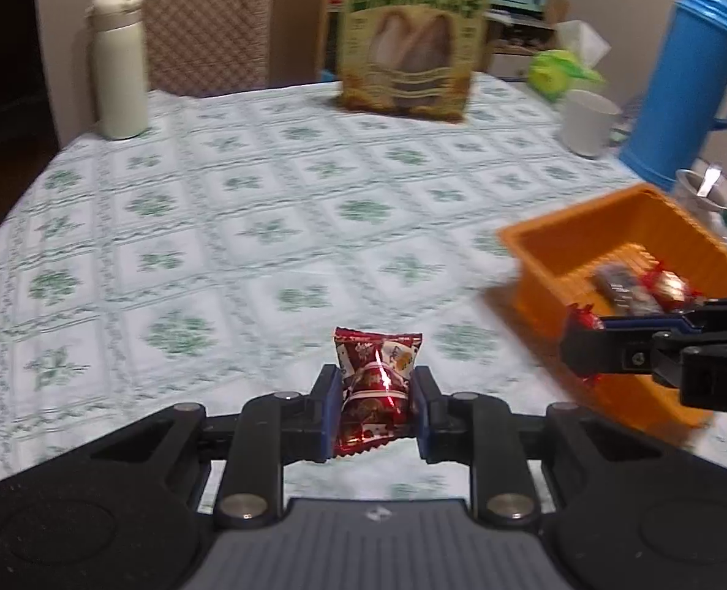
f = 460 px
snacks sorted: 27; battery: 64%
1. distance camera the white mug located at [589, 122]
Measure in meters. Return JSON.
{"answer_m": 0.57}
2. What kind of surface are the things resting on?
They are on a table covered with a white cloth that has a green leafy pattern in a grid.
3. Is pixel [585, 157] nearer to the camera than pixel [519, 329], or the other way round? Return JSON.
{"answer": "pixel [519, 329]"}
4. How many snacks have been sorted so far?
27 snacks have been sorted so far.
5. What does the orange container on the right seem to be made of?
It seems to be made of plastic.
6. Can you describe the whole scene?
A black gripper is holding a shiny red wrapped snack over a table with a patterned covering. On the right is an orange container with a few wrapped items in it, and part of another gripper reaches over it. Farther back are a pale bottle, a large printed package, a white cup and a tall blue container.
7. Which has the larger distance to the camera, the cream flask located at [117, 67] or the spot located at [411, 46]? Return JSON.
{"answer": "spot located at [411, 46]"}
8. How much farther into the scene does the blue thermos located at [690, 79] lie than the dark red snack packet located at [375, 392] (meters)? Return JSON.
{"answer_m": 0.32}
